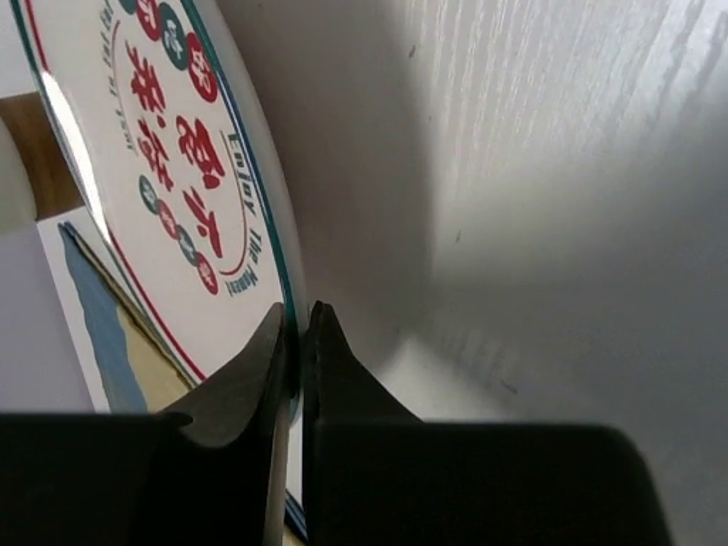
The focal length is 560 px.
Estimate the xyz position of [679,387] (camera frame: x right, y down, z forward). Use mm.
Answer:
(53, 19, 97)

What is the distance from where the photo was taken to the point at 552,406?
0.393 feet

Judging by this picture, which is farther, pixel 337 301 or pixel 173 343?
pixel 173 343

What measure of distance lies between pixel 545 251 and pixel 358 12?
63 mm

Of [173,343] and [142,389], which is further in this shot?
[142,389]

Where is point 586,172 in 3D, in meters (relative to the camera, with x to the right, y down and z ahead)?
(0.037, -0.017, 0.094)

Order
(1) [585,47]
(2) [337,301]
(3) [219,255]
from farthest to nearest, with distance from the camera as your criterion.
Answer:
(3) [219,255] → (2) [337,301] → (1) [585,47]

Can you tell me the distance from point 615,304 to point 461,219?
0.034m

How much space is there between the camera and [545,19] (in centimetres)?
8.8

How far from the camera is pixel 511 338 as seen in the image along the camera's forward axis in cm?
12.0

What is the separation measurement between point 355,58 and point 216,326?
0.133m

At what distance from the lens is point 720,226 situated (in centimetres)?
8.2

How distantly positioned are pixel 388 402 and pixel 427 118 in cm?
6.0

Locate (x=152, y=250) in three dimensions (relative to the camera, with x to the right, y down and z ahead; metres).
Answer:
(-0.093, -0.010, 0.238)

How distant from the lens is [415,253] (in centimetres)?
13.3

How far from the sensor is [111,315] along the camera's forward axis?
38.0 centimetres

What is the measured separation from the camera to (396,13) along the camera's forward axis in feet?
0.356

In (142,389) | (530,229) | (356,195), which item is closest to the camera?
(530,229)

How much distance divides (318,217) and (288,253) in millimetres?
35

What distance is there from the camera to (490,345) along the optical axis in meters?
0.126

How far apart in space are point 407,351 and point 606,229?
68 mm

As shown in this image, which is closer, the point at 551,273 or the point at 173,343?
the point at 551,273

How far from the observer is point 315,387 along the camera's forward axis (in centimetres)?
9.0
